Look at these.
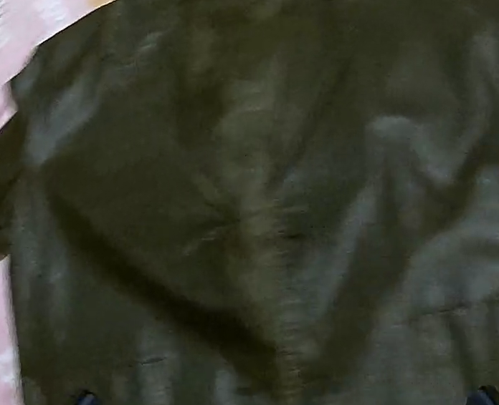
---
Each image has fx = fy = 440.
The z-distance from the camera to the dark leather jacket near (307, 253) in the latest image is 35.1 cm.
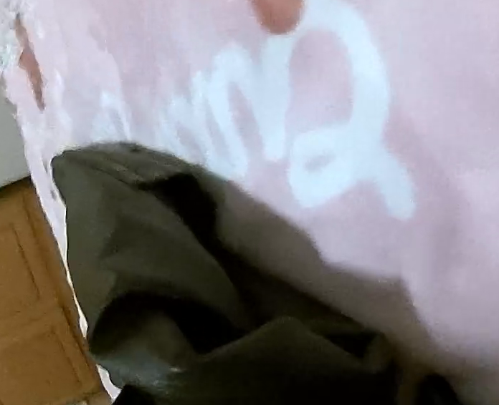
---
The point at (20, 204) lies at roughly 168.4 cm from the camera.
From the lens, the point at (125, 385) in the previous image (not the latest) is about 36.2 cm away.
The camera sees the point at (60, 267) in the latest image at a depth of 182.4 cm.
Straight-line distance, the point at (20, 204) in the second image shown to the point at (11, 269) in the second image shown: 28.5 cm.
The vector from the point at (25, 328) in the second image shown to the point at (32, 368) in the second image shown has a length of 21.7 cm.
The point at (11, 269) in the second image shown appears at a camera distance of 169.6 cm.
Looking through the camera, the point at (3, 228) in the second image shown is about 165.5 cm away.
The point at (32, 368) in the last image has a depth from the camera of 181.7 cm.
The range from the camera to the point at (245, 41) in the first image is 45.2 cm.
